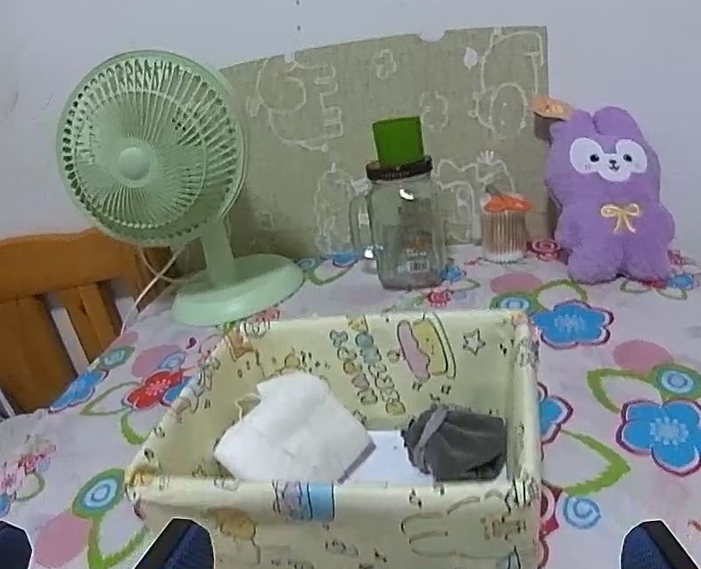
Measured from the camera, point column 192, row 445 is 295 mm away.
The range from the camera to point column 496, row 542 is 204 mm.
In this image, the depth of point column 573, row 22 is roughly 582 mm.
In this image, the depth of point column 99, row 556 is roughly 322 mm.
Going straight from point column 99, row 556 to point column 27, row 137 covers 732 mm.
